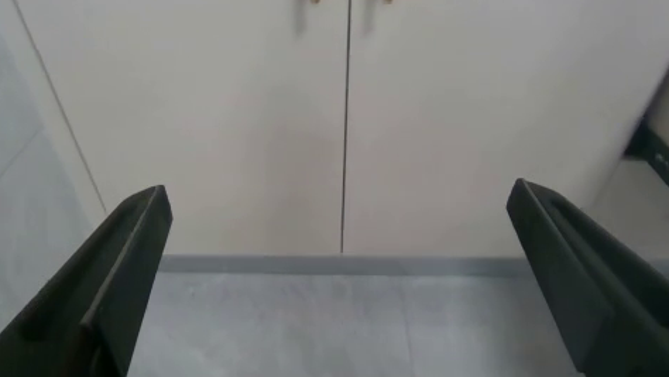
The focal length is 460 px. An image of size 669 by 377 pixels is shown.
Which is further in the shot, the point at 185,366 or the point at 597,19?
the point at 185,366

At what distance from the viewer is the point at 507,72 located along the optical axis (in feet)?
1.999

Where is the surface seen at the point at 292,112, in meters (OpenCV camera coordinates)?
(-0.059, -0.104, 0.642)

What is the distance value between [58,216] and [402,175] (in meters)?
0.531

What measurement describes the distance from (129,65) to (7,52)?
5.92 inches

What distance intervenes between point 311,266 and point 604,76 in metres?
0.604

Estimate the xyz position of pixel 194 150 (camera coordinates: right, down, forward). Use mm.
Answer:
(-210, -57, 680)

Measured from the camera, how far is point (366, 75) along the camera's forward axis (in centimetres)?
60.7

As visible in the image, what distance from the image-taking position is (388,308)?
90.5cm

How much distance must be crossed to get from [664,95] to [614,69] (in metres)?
0.084

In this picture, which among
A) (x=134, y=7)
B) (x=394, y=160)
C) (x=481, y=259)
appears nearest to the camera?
(x=134, y=7)

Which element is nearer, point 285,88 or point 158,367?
point 285,88

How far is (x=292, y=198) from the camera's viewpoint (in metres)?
0.752

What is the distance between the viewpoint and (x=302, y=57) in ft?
1.931

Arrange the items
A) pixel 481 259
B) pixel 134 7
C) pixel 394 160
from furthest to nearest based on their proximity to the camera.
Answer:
pixel 481 259, pixel 394 160, pixel 134 7

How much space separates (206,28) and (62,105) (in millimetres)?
242

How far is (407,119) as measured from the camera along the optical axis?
0.653 meters

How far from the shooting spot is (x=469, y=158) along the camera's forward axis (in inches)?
27.72

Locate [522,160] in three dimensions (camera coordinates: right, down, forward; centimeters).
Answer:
(27.9, -4.1, 70.6)

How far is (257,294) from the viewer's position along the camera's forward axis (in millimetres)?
929

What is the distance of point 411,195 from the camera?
29.63 inches

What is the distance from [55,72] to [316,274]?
23.77 inches
